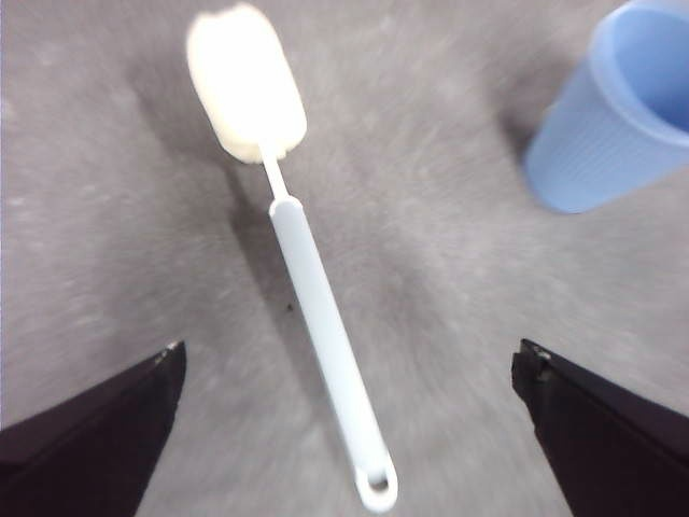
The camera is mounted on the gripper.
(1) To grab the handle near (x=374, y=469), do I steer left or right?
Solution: Right.
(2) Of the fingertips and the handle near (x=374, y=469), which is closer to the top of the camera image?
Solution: The fingertips.
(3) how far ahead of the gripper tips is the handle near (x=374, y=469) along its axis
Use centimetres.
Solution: 7.9 centimetres.
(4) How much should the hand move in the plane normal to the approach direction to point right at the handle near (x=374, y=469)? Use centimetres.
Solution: 1.1 centimetres right / 11.3 centimetres down.
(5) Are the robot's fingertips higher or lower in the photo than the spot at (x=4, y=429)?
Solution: Higher.
